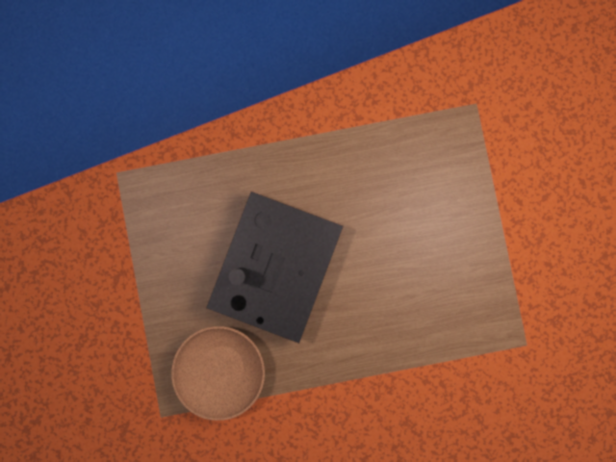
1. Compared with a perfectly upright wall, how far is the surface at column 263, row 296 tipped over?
~89 degrees
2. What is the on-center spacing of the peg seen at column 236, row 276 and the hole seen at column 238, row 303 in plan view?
~41 millimetres
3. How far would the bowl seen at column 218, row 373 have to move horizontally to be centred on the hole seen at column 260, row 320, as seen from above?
~100 millimetres
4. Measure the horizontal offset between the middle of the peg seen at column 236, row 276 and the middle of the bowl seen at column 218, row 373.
~148 millimetres
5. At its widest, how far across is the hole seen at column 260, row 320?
~11 millimetres
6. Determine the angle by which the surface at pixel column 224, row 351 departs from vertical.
~89 degrees
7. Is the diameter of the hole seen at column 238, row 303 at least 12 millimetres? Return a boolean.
True
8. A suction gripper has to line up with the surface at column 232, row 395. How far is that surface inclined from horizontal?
~30 degrees
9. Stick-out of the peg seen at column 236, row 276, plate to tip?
~51 millimetres
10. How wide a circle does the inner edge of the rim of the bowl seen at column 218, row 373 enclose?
~130 millimetres
